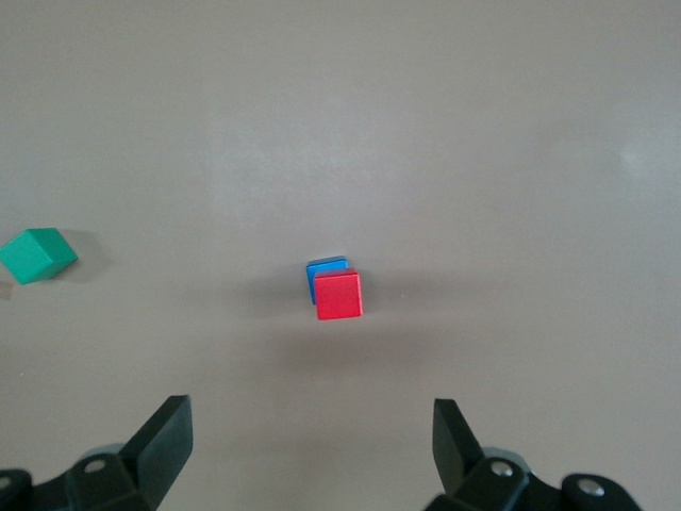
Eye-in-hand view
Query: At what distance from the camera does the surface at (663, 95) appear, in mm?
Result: It's roughly 539 mm from the lens.
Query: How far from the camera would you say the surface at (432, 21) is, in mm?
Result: Estimated at 517 mm.
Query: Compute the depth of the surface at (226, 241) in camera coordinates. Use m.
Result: I'd say 0.535 m.
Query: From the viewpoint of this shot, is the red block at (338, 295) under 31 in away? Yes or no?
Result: yes
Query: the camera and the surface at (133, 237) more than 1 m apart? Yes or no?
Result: no
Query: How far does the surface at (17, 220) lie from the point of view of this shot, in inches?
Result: Depth: 20.5 in.
